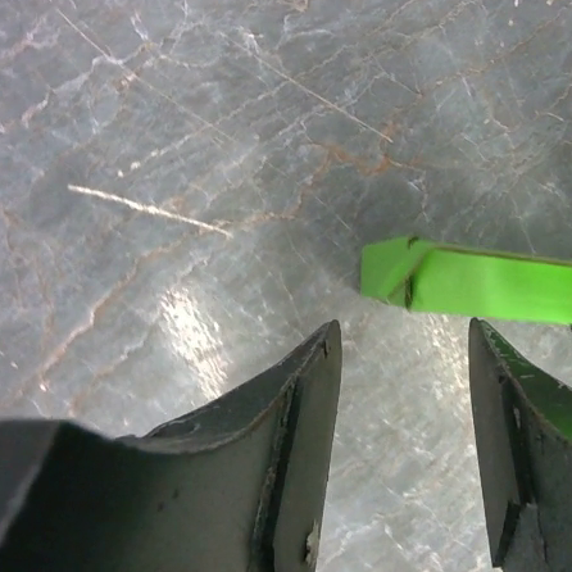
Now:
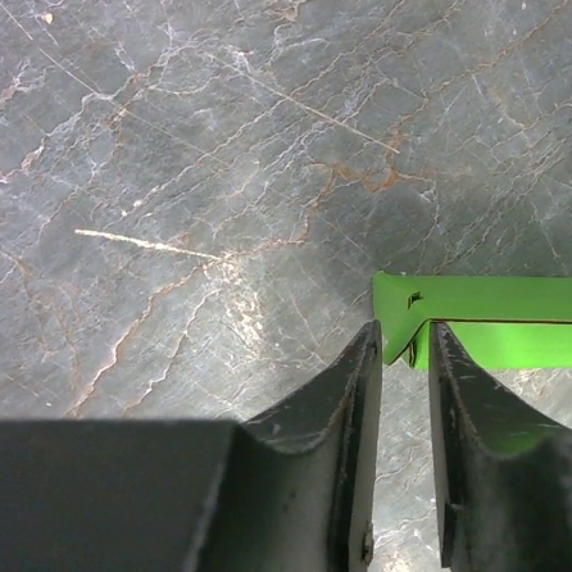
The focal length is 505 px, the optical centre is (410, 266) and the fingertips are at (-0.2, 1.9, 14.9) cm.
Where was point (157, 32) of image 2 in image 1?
[173, 7]
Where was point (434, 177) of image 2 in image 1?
[423, 167]
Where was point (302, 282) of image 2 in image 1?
[290, 257]
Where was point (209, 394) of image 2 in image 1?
[186, 365]
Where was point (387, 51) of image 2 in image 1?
[387, 49]
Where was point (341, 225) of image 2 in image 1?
[333, 204]
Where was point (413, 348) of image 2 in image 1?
[410, 285]
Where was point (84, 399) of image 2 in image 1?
[53, 362]
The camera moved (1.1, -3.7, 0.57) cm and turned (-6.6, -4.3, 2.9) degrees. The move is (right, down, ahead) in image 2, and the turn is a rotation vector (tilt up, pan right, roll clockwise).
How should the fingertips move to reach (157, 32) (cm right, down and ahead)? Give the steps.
Match in image 1: (173, 7)
Lens distortion: small
With the camera's turn undone = (173, 7) rotated by (6.6, 4.3, -2.9) degrees = (189, -49)
Disparity in y = -49 - 32 = -81 px
Pixels from centre = -49 - 266 = -315 px
Depth = (focal length * move down - pixels from centre * move ahead) / disparity = (505 * (-3.7) - (-315) * 0.57) / (-81) = (-1868.5 - (-179.55)) / (-81) = -1688.95 / (-81) = 20.9 cm
Right of the camera: about -10.6 cm
Down from the camera: about -9.8 cm
From the fingertips = (right, down, depth) - fingertips = (-10.6, -9.8, 20.9) - (-0.2, 1.9, 14.9) = (-10.4, -11.7, 6.0) cm
Would closing now pinch that exact spot? no
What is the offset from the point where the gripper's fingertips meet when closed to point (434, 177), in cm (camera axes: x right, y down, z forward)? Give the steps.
Match in image 1: (423, 167)
Lens distortion: small
With the camera's turn undone = (423, 167) rotated by (6.6, 4.3, -2.9) degrees = (455, 103)
Disparity in y = 103 - 177 = -74 px
Pixels from centre = 103 - 266 = -163 px
Depth = (focal length * move down - pixels from centre * move ahead) / disparity = (505 * (-3.7) - (-163) * 0.57) / (-74) = (-1868.5 - (-92.91)) / (-74) = -1775.59 / (-74) = 24.0 cm
Right of the camera = (x - centre x) * depth / focal length = (434 - 410) * 24.0 / 505 = 1.1 cm
Down from the camera = (y - centre y) * depth / focal length = (177 - 266) * 24.0 / 505 = -4.2 cm
From the fingertips = (right, down, depth) - fingertips = (1.1, -4.2, 24.0) - (-0.2, 1.9, 14.9) = (1.3, -6.1, 9.1) cm
Would closing now pinch that exact spot? no
